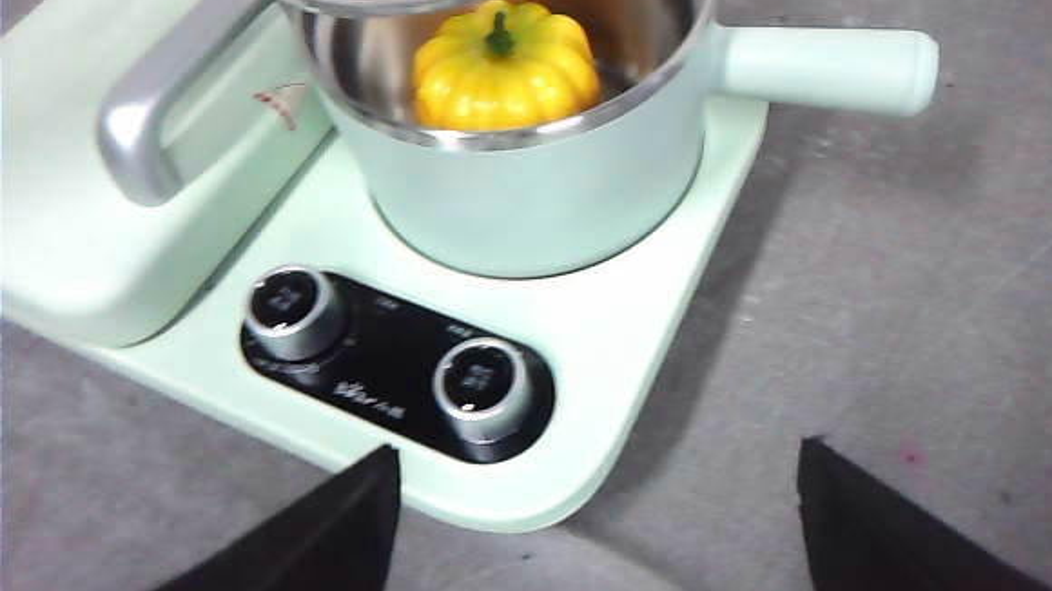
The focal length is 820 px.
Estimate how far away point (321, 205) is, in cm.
36.4
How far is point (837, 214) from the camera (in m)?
0.410
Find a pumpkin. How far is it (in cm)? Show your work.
Pixel: (505, 62)
Edges: (410, 78), (592, 52)
Apparent size = √((592 − 410)² + (78 − 52)²) = 184 px
Actual size ≈ 7.7 cm
Distance = focal length × actual size / apparent size = 820 × 7.7 / 184 = 34.3 cm
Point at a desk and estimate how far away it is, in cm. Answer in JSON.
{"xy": [980, 312], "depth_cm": 37.3}
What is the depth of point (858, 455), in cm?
34.2
